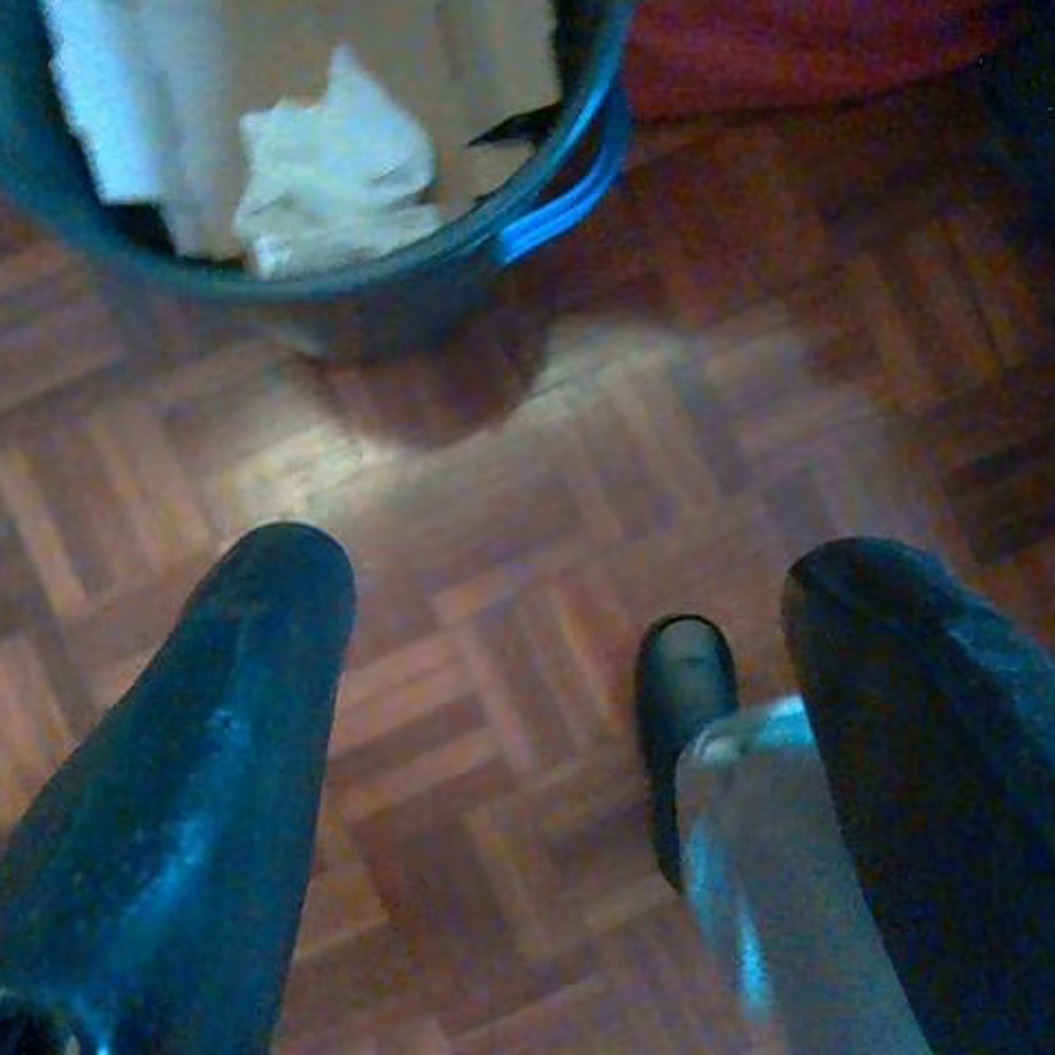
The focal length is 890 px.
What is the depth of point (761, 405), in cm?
63.7
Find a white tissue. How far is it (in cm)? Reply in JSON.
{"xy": [343, 163], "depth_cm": 46.8}
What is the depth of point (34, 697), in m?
0.639
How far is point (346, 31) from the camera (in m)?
0.467
